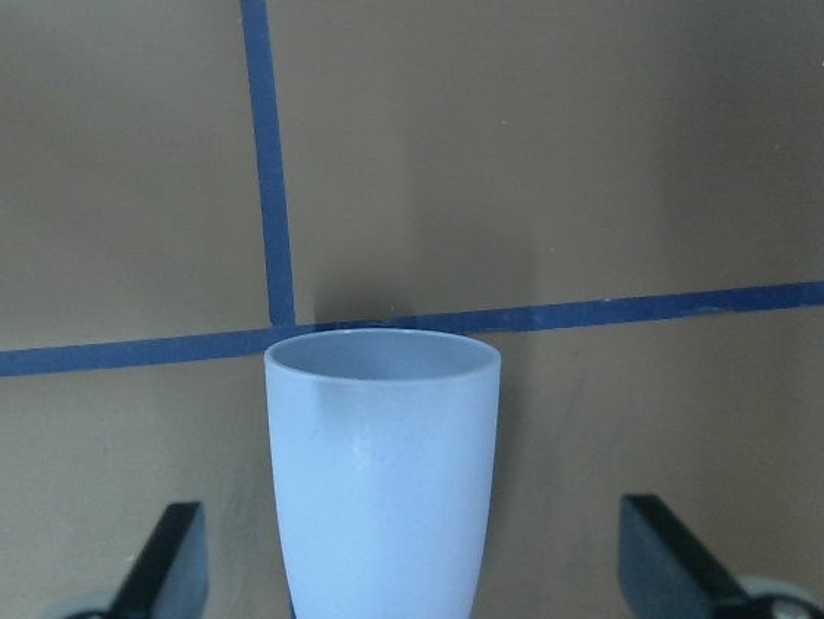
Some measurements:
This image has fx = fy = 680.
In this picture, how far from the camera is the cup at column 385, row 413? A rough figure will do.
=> 19 cm
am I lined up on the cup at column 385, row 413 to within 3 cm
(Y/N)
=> Y
